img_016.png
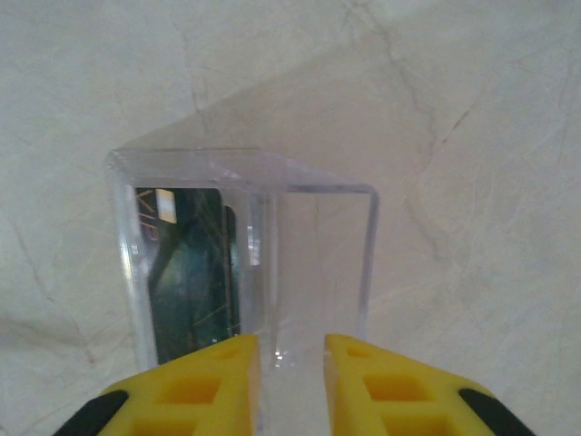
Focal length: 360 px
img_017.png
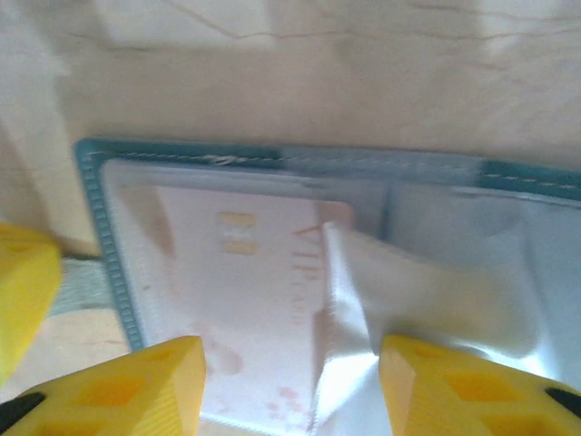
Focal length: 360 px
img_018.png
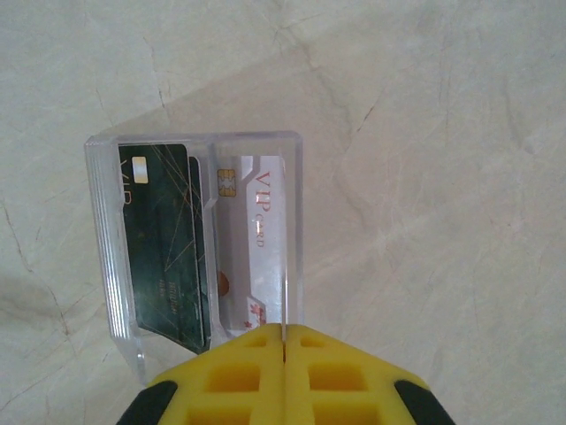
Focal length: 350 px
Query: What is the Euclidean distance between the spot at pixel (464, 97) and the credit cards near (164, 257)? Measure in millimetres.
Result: Roughly 207 millimetres.
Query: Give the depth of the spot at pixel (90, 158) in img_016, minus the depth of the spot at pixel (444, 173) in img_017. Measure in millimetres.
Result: 58 millimetres.
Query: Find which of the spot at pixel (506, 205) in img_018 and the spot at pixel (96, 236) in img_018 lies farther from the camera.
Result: The spot at pixel (506, 205) in img_018.
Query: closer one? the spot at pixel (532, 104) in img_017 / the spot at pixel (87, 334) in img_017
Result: The spot at pixel (532, 104) in img_017.
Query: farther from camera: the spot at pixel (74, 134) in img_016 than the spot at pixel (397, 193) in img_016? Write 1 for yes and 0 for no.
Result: 0
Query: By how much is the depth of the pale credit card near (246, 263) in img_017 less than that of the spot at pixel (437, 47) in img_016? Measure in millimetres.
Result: 48 millimetres.
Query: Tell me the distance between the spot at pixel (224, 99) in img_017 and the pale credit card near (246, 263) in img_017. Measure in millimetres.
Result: Roughly 43 millimetres.
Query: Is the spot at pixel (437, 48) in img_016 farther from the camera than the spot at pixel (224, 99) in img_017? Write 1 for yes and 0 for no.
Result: 1
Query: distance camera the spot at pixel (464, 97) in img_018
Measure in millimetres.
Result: Roughly 222 millimetres.
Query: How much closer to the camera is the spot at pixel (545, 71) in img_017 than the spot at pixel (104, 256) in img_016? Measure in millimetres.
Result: 84 millimetres.
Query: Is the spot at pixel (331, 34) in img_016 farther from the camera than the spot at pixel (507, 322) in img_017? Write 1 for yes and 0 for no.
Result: 1
